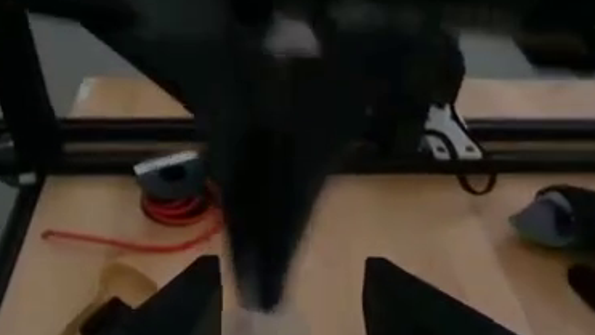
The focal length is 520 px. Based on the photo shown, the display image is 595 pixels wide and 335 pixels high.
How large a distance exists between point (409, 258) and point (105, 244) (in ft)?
0.886

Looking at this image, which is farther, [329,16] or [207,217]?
[207,217]

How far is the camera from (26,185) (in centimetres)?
49.0

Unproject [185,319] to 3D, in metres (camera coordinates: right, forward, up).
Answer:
(-0.016, 0.073, -0.022)

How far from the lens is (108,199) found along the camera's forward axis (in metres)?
0.488

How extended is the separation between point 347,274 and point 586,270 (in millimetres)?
204

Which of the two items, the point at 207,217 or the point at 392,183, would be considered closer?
the point at 207,217

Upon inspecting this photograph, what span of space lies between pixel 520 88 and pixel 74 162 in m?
0.544

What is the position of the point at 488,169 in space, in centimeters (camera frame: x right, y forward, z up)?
(19.3, 55.7, -0.2)

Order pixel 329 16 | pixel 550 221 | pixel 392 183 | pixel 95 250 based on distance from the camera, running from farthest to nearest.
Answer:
1. pixel 392 183
2. pixel 550 221
3. pixel 95 250
4. pixel 329 16

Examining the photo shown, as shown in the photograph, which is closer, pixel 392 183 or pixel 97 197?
pixel 97 197

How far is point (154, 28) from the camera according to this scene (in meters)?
0.121

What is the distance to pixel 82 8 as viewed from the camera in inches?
5.25

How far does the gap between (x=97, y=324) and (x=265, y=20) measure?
0.317m

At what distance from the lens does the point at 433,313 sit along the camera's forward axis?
78 millimetres

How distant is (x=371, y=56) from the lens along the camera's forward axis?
0.118 m

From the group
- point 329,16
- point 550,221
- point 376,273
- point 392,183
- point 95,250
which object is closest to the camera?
point 376,273

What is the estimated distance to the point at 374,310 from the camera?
3.73 inches

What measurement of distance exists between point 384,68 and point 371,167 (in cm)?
43.9

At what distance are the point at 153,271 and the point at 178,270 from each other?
0.022m

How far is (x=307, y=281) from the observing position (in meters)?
0.438

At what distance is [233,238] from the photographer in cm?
13.5

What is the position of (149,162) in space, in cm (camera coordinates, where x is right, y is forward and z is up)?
(-14.9, 51.3, 0.5)
